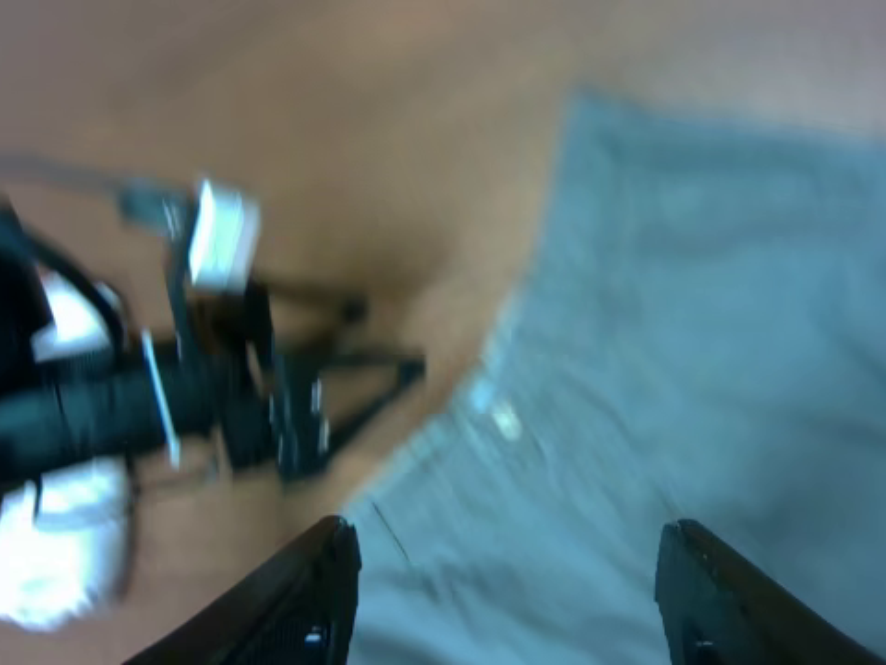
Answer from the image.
**Project the fingertip-to-grey cloth at [807, 333] vector onto the approach axis: how long is it in mm? Leave out the unit.**
219

**I need to center on the grey cloth at [807, 333]. Shift left or right?**
right

